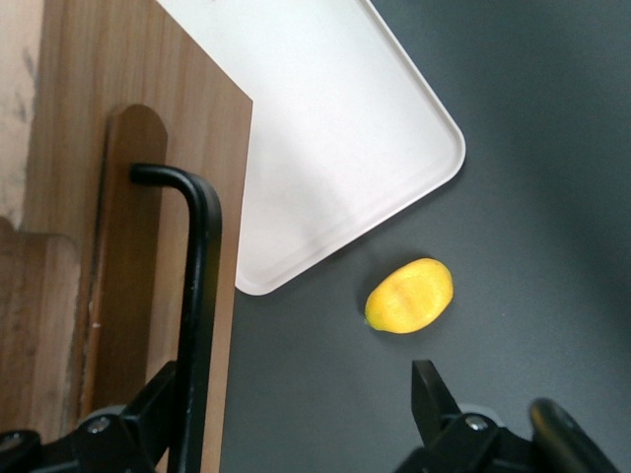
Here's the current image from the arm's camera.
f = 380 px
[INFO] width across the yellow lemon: 2.1 inches.
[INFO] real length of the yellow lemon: 3.1 inches.
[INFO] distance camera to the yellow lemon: 12.9 inches.
